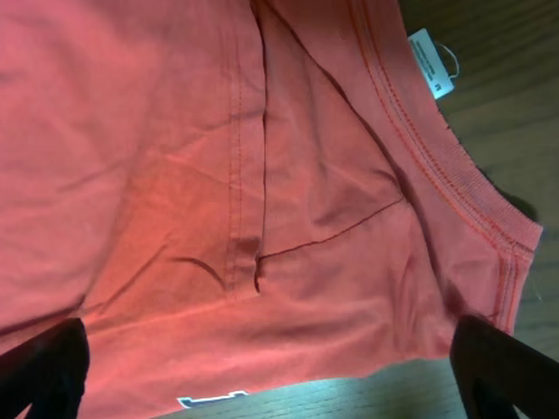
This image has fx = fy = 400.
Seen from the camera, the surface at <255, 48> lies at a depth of one hundred ninety-six millimetres.
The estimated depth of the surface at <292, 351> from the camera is two hundred thirty-eight millimetres.
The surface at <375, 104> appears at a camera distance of one hundred ninety-six millimetres.
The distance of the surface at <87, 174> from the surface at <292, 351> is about one hundred sixty millimetres.
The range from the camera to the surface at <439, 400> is two hundred thirty-five millimetres.
